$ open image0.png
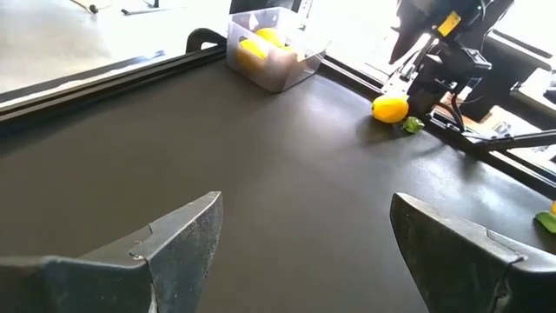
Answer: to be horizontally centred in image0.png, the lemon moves left.
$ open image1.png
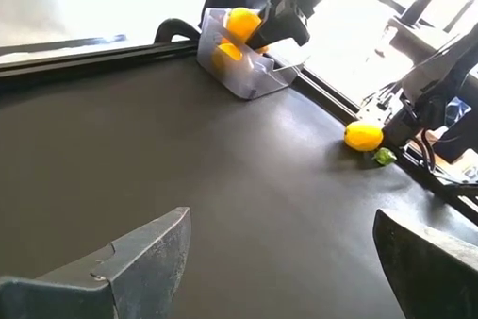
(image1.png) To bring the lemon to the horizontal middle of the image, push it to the left.
